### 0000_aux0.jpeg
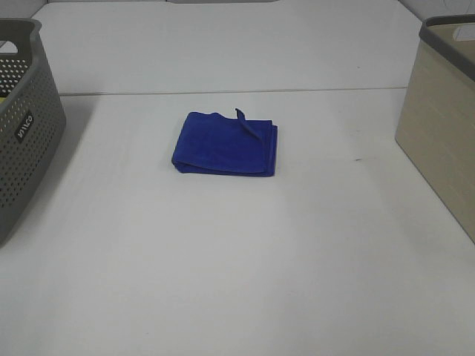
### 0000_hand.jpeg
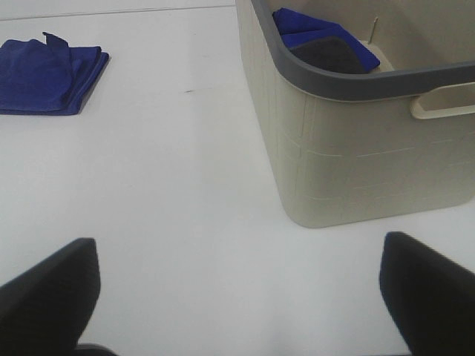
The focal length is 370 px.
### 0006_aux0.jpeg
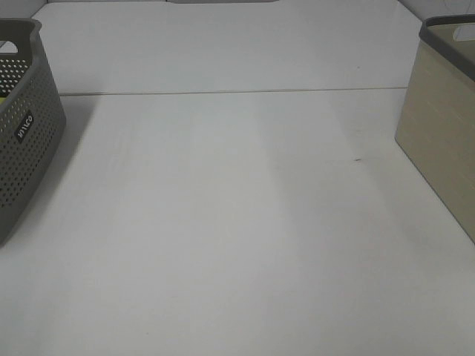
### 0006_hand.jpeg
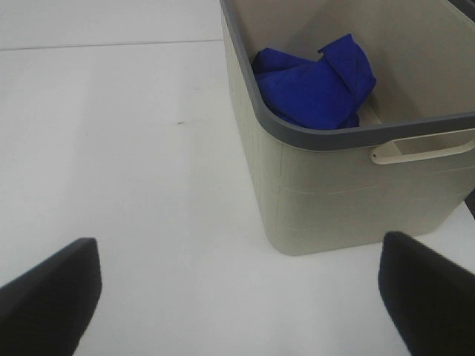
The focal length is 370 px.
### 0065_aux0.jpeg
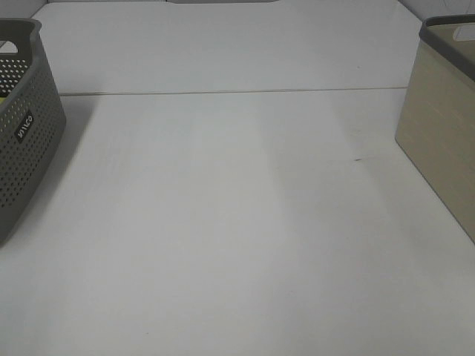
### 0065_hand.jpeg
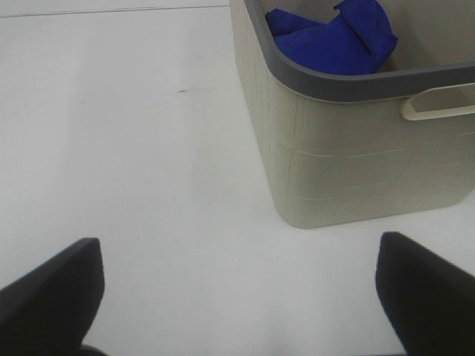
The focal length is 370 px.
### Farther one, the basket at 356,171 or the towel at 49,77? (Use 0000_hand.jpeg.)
The towel

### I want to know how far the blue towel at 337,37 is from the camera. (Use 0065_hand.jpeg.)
443 millimetres

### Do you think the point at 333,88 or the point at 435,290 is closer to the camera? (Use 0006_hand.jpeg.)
The point at 435,290

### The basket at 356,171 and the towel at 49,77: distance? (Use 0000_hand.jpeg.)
450 millimetres

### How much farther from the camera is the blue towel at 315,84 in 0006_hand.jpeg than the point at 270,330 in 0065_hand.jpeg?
150 millimetres

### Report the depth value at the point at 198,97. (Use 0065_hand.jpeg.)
535 millimetres

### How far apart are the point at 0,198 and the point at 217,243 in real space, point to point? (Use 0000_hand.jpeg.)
261 millimetres

